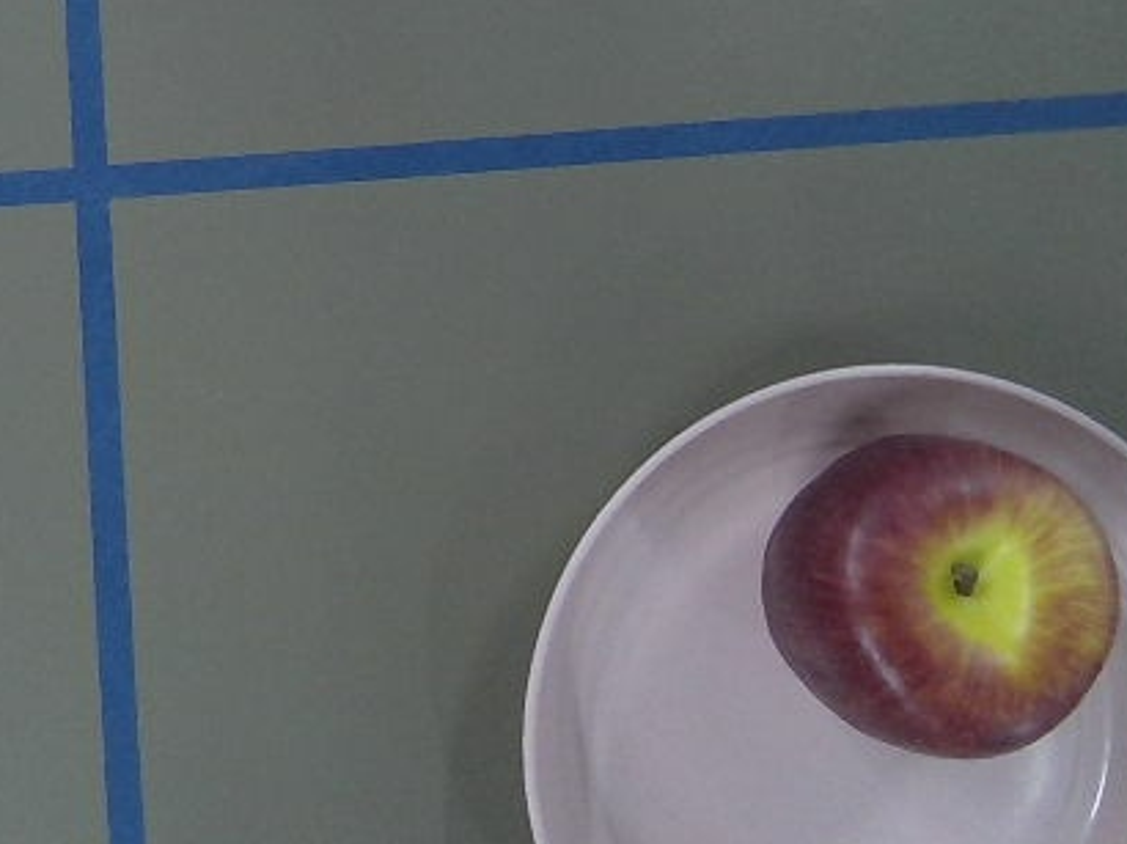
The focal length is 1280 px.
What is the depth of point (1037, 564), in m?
0.297
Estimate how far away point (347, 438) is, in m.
0.371
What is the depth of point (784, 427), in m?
0.351
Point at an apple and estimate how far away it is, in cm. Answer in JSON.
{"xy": [941, 595], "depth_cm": 29.7}
